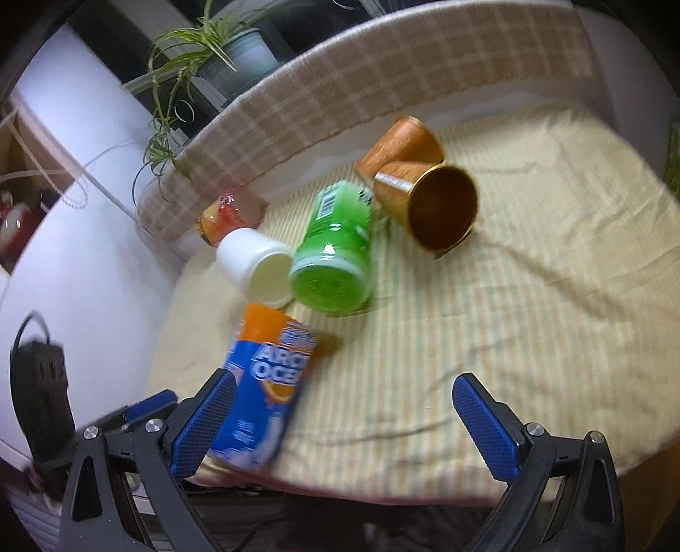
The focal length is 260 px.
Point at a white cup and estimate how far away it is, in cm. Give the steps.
Position in the image: (253, 261)
Endpoints: (243, 295), (271, 238)
Size in the image = sqrt((271 - 243)^2 + (295 - 238)^2) = 64 px
Actual size: about 6.1 cm
Depth = focal length * actual size / size in the image = 260 * 6.1 / 64 = 24.8 cm
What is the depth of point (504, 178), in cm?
20.7
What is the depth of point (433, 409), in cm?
14.7
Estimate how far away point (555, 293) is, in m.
0.136
